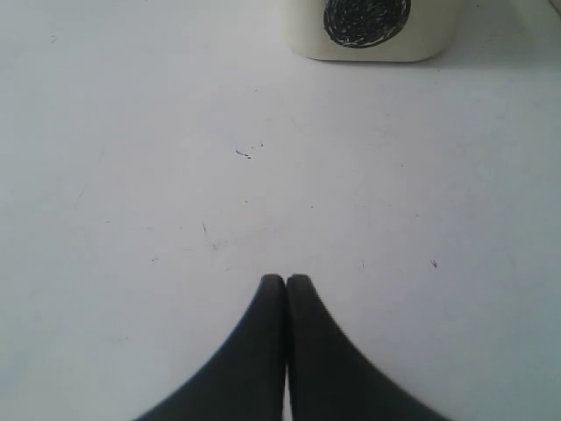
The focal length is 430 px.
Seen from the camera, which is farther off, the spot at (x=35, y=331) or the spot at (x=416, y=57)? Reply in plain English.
Farther: the spot at (x=416, y=57)
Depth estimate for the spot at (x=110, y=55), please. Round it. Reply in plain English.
41 centimeters, roughly.
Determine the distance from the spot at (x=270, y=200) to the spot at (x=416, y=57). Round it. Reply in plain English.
Estimated: 20 centimeters.
